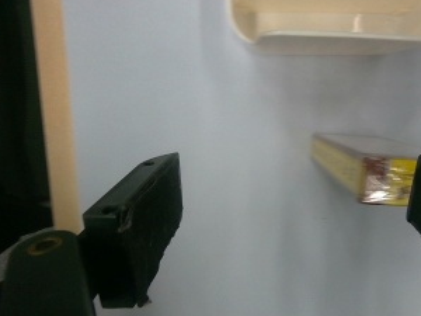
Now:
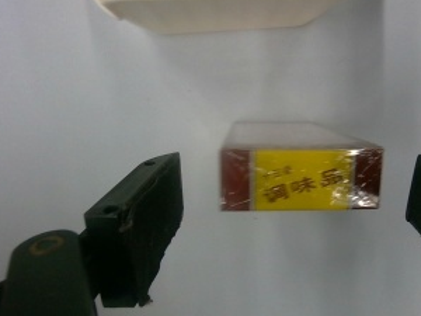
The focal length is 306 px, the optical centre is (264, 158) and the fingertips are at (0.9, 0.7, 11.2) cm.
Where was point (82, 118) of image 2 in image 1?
[180, 121]
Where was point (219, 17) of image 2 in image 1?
[327, 47]
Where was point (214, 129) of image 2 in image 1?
[295, 138]
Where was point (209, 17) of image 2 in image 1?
[319, 47]
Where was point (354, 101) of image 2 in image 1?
[417, 121]
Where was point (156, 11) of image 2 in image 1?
[285, 42]
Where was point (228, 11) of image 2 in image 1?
[340, 45]
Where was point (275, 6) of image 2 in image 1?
[383, 44]
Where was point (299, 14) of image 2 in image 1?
[389, 50]
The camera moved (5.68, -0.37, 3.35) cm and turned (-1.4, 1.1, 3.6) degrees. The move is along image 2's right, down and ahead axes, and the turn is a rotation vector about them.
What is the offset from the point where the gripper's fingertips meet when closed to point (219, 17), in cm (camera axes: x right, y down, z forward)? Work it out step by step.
Match in image 1: (327, 47)
Lens distortion: small
Corrected for the turn = (327, 47) rotated by (1.4, -1.1, -3.6) degrees = (314, 35)
Disparity in x = 314 − 219 = 95 px
Pixels from centre = 314 − 264 = 50 px
Depth = (focal length × move right − pixels from centre × move ahead) ÷ disparity = (306 × 5.68 − 50 × 3.35) ÷ 95 = (1738.08 − 167.5) ÷ 95 = 1570.58 ÷ 95 = 16.5 cm
Right of the camera = (x − centre x) × depth ÷ focal length = (219 − 264) × 16.5 ÷ 306 = -2.4 cm
Down from the camera = (y − centre y) × depth ÷ focal length = (17 − 158) × 16.5 ÷ 306 = -7.6 cm
From the fingertips = (right, down, depth) − fingertips = (-2.4, -7.6, 16.5) − (0.9, 0.7, 11.2) = (-3.3, -8.3, 5.3) cm
Is that point where the fingertips would close? no
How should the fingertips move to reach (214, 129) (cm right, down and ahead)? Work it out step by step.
Match in image 1: (295, 138)
Lens distortion: small
Corrected for the turn = (295, 138) rotated by (1.4, -1.1, -3.6) degrees = (288, 129)
Disparity in x = 288 − 214 = 74 px
Pixels from centre = 288 − 264 = 24 px
Depth = (focal length × move right − pixels from centre × move ahead) ÷ disparity = (306 × 5.68 − 24 × 3.35) ÷ 74 = (1738.08 − 80.4) ÷ 74 = 1657.68 ÷ 74 = 22.4 cm
Right of the camera = (x − centre x) × depth ÷ focal length = (214 − 264) × 22.4 ÷ 306 = -3.7 cm
Down from the camera = (y − centre y) × depth ÷ focal length = (129 − 158) × 22.4 ÷ 306 = -2.1 cm
From the fingertips = (right, down, depth) − fingertips = (-3.7, -2.1, 22.4) − (0.9, 0.7, 11.2) = (-4.6, -2.8, 11.2) cm
Is that point where the fingertips would close? no
